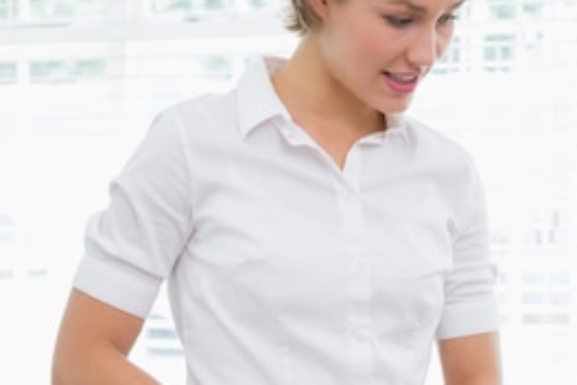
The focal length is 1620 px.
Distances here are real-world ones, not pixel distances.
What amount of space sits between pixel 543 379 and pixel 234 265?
2067mm

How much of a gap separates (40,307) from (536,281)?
1250 mm

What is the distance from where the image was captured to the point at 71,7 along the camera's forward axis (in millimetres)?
4104

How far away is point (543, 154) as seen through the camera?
368 centimetres

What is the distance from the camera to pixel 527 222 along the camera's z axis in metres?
3.69

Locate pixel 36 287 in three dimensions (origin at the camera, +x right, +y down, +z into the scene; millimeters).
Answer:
(-628, 238, 4081)

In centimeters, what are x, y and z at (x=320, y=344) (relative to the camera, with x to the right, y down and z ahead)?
(3, 17, 176)

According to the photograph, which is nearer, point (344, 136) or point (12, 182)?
point (344, 136)

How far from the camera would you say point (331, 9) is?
5.71ft

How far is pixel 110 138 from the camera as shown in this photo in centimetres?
403

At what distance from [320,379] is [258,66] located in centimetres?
36

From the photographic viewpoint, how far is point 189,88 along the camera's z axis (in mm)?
3992

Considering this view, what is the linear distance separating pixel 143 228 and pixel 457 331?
41 centimetres

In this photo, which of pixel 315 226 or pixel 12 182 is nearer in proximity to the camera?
pixel 315 226

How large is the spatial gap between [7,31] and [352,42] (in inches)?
100

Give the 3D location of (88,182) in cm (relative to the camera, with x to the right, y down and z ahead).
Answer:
(-49, -2, 404)

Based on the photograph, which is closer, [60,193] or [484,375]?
[484,375]

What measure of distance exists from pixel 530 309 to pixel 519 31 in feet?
2.09

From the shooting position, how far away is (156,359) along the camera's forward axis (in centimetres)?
399

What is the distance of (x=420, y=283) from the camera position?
1800 mm

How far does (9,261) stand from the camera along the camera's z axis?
411cm
